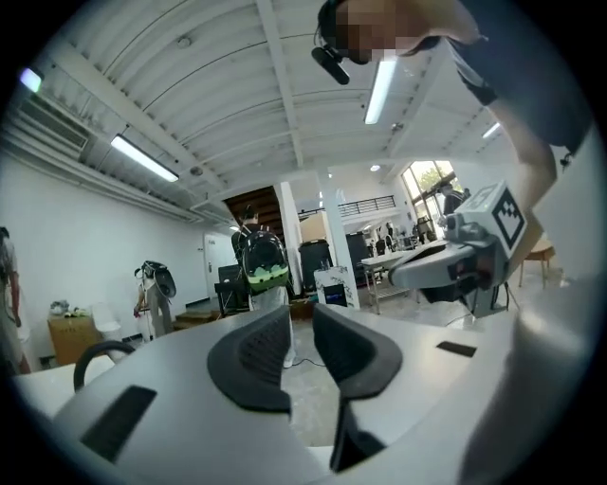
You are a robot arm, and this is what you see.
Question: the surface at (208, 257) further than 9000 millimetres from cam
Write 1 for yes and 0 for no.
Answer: 0

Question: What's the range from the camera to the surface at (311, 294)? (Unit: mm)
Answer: The camera is separated from the surface at (311, 294) by 2434 millimetres.

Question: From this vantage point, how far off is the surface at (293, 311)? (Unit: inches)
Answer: The z-distance from the camera to the surface at (293, 311) is 88.7 inches.

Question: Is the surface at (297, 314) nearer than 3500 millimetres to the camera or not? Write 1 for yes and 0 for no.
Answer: 1

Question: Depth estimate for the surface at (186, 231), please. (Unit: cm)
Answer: The surface at (186, 231) has a depth from the camera of 316.5 centimetres.

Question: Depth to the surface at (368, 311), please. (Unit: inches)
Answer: The surface at (368, 311) sits 77.0 inches from the camera.

